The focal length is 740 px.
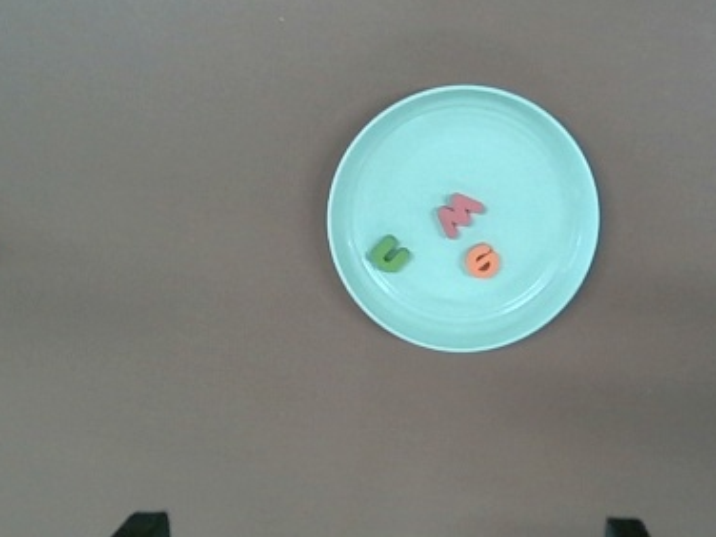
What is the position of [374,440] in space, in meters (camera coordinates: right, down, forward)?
(0.015, 0.143, 0.614)

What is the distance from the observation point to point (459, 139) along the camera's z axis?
1.763 feet

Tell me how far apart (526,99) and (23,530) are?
56.0 cm

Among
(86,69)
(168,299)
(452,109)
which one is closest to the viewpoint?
(452,109)

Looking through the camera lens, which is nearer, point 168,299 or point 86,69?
point 86,69

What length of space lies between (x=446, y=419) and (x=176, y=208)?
0.890ft

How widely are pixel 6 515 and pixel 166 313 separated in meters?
0.243

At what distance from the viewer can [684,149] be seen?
0.523m

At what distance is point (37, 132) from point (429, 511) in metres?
0.432

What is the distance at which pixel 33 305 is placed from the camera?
24.30 inches

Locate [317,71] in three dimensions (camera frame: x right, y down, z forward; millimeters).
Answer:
(-28, -143, 542)

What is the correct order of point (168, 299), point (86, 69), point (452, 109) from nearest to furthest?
point (452, 109), point (86, 69), point (168, 299)

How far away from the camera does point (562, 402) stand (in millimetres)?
585

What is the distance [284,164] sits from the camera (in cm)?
56.3

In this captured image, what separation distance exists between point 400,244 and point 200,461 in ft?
0.835

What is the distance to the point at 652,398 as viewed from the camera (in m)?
0.575

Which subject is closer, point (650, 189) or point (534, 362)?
point (650, 189)

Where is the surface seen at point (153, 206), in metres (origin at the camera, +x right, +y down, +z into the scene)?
(-0.154, -0.047, 0.584)

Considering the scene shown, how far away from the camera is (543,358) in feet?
1.895

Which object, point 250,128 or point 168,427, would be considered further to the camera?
point 168,427

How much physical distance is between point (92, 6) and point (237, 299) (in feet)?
0.779

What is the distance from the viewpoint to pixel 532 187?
53.9cm

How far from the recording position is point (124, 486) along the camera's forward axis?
0.652 m
